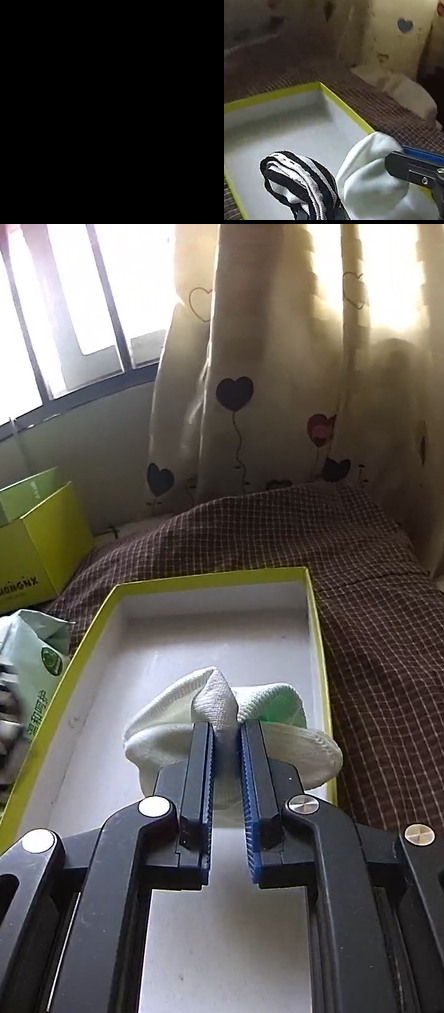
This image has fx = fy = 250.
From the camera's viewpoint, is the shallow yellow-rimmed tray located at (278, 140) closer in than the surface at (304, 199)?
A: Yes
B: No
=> B
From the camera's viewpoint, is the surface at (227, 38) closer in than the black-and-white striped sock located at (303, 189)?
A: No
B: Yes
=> A
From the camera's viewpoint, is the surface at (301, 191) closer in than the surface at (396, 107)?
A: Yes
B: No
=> A
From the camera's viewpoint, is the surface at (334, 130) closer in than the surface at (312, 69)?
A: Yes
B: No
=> A
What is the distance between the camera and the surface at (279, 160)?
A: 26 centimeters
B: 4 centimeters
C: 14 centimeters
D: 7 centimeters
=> C
